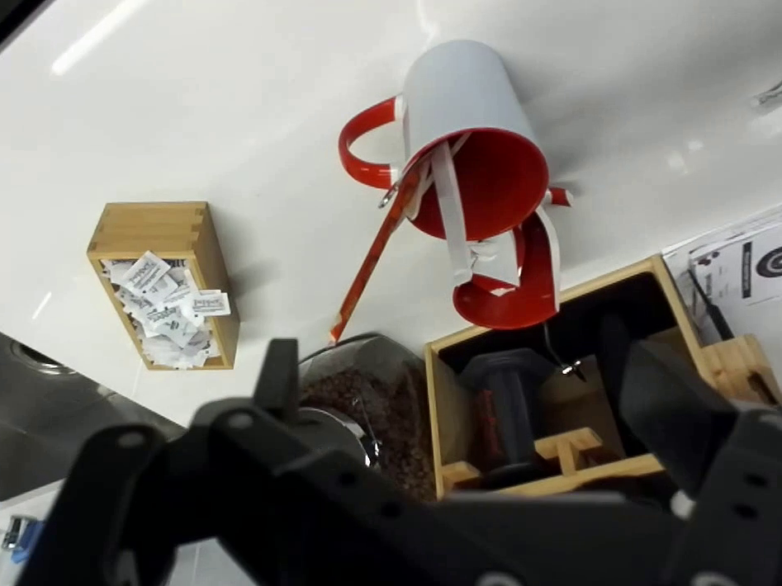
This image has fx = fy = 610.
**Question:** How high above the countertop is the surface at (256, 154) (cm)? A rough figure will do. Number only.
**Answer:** 0

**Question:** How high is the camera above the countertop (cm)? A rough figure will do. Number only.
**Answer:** 40

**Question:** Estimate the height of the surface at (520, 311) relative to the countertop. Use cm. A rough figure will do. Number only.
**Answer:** 10

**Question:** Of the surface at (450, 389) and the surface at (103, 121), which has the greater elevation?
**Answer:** surface at (450, 389)

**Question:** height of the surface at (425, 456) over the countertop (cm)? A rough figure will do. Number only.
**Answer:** 12

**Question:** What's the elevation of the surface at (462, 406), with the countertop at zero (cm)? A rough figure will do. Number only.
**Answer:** 6

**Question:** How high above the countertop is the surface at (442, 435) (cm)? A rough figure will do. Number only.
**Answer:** 11

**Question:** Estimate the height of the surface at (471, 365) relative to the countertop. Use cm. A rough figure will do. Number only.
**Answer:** 3

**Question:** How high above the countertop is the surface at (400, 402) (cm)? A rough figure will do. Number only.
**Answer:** 7

